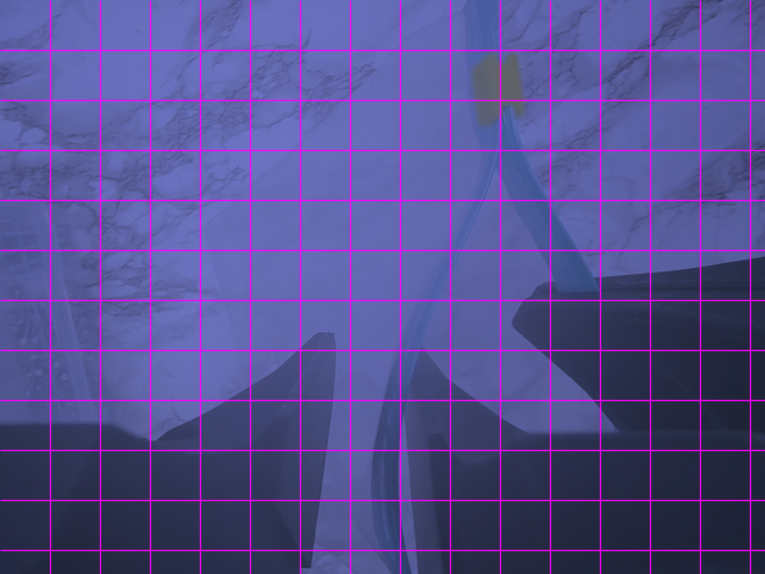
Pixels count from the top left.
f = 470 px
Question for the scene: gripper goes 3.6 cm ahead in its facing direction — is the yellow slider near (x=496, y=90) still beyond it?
Nope.
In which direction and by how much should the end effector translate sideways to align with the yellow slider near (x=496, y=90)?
3.2 cm right.
